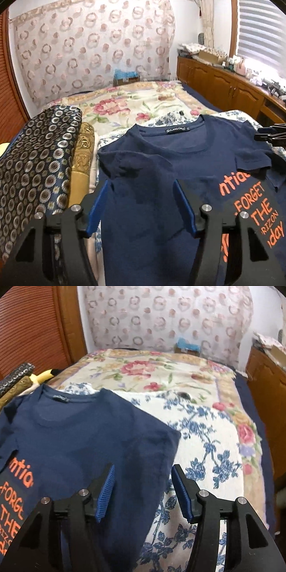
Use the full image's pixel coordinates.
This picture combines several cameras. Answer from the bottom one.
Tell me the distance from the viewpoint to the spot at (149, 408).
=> Approximately 213 millimetres
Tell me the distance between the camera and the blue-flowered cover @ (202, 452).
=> Approximately 159 millimetres
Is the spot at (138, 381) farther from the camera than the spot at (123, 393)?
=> Yes
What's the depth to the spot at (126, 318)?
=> Approximately 1392 millimetres
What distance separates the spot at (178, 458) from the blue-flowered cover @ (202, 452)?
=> Approximately 34 millimetres
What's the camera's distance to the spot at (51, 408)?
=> Approximately 227 millimetres
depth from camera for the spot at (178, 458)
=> Approximately 156 millimetres
